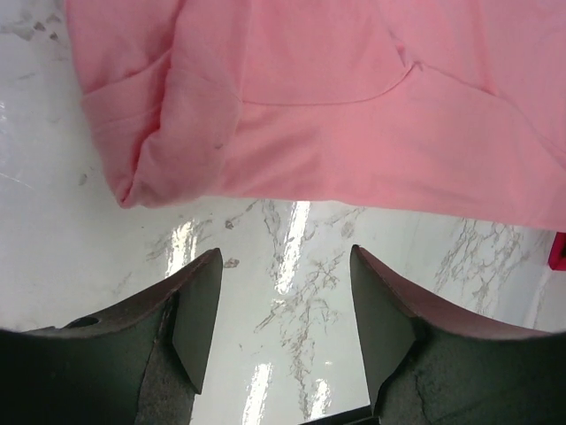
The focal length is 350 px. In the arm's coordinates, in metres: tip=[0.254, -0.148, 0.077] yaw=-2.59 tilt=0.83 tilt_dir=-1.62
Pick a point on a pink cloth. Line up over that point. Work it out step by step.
Pink cloth: pixel (421, 105)
Going straight down, the gripper lands at: (224, 223)
Gap right in the picture ~ 0.161 m
Gap up in the picture ~ 0.072 m
Picture right, in the arm's axes = (cos(yaw), sin(yaw)) = (cos(-2.59), sin(-2.59)) = (-0.852, -0.524)
Picture up, in the arm's axes = (-sin(yaw), cos(yaw)) = (0.524, -0.852)
Move = gap right * picture right + gap up * picture up = 0.161 * (-0.852, -0.524) + 0.072 * (0.524, -0.852) = (-0.099, -0.146) m
New position = tip + move = (0.254, -0.148) + (-0.099, -0.146) = (0.155, -0.294) m
Distance to move = sqrt((-0.099)**2 + (-0.146)**2) = 0.176 m
Lined up to begin with (within 0.02 m)? 0.176 >= 0.02, so no
